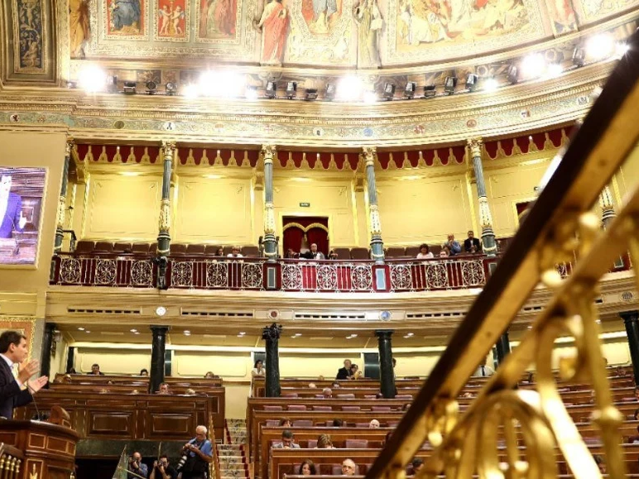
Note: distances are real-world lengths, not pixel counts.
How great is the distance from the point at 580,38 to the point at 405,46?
3.74 m

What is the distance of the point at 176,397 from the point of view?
10.7m

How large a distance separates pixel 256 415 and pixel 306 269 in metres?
5.28

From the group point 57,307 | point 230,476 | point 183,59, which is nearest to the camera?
point 230,476

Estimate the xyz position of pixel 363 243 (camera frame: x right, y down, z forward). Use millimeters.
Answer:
(1065, 100, 16434)

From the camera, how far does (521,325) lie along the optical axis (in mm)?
13775

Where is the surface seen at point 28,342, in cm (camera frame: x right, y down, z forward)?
(-531, 189, 1215)

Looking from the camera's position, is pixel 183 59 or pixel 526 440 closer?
pixel 526 440

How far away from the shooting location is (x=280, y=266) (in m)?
13.8

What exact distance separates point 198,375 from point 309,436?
765cm

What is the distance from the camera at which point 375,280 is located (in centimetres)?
1390

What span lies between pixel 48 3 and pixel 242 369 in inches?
348

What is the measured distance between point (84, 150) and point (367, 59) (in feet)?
22.0

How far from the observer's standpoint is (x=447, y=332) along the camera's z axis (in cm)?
1420

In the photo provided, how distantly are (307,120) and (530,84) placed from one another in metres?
4.84

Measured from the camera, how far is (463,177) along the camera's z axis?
16.8 meters

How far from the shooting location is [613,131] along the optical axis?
977 mm

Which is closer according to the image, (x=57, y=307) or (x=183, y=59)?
(x=57, y=307)

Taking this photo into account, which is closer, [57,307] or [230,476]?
[230,476]

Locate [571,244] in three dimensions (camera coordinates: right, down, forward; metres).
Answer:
(0.39, 0.01, 1.08)

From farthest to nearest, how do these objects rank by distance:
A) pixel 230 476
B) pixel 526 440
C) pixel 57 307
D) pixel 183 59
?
pixel 183 59 > pixel 57 307 > pixel 230 476 > pixel 526 440

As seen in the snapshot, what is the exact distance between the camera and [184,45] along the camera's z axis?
598 inches

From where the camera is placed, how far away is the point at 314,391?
12554 millimetres
